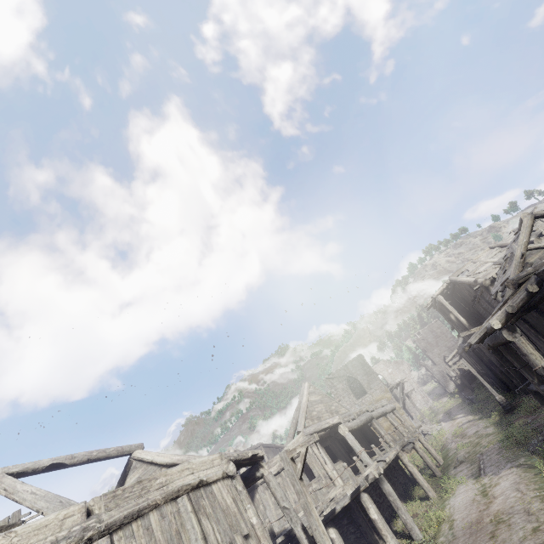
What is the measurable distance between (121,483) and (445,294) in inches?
1251

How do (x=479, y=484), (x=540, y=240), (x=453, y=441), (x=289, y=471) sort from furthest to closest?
(x=453, y=441), (x=540, y=240), (x=479, y=484), (x=289, y=471)

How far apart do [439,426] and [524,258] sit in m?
26.8

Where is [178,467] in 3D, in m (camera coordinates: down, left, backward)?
(6.21, 2.99, -8.66)

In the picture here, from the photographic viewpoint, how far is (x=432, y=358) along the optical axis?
51.6 meters

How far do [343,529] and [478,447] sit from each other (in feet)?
37.7

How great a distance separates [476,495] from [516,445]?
528cm

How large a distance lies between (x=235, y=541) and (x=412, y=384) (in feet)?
175

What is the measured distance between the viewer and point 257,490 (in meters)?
16.5

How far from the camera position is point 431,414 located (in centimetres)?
4291

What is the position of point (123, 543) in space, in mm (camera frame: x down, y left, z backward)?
(6330, 3457, -6340)

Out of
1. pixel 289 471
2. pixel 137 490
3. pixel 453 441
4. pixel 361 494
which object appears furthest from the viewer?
pixel 453 441

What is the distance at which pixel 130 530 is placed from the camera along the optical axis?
661cm

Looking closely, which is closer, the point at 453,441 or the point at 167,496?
the point at 167,496

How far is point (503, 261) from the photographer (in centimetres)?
1752

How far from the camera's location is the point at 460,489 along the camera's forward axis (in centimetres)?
1321

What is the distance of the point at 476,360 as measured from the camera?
3155 centimetres

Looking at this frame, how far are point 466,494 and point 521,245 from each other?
12.6 meters

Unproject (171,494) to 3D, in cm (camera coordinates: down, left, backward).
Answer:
(638, 289, -781)

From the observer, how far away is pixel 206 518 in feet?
26.4

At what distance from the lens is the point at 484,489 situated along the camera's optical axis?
11633mm

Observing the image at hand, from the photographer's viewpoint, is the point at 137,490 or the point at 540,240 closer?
the point at 137,490

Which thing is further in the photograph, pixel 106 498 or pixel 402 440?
pixel 402 440
